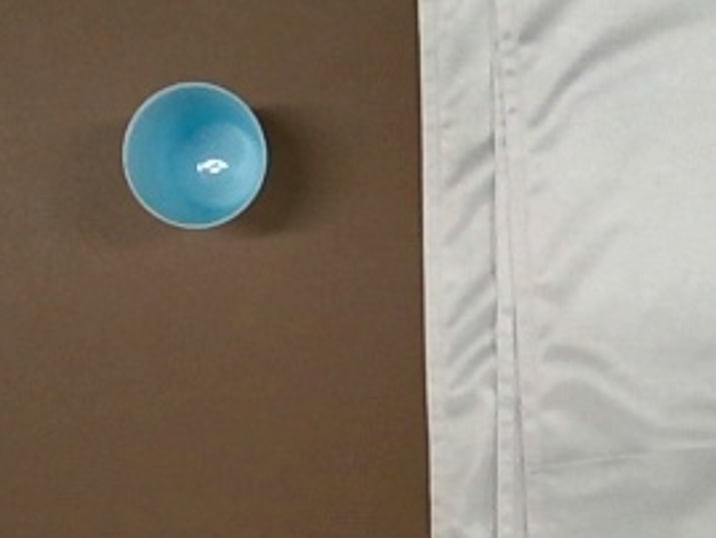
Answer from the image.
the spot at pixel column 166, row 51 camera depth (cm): 63.0
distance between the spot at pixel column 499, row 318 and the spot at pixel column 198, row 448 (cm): 20.2
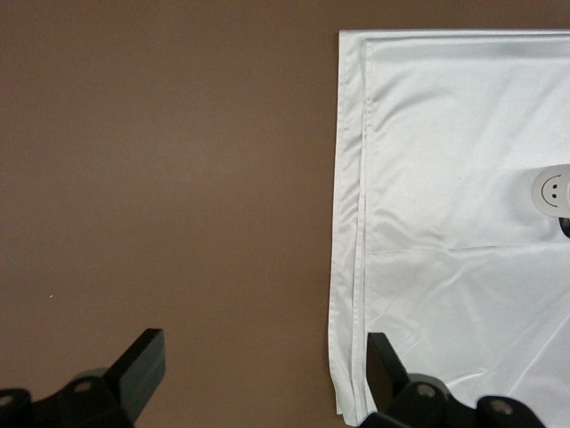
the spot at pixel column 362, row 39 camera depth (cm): 56.9
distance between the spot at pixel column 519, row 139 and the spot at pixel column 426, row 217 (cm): 20.2
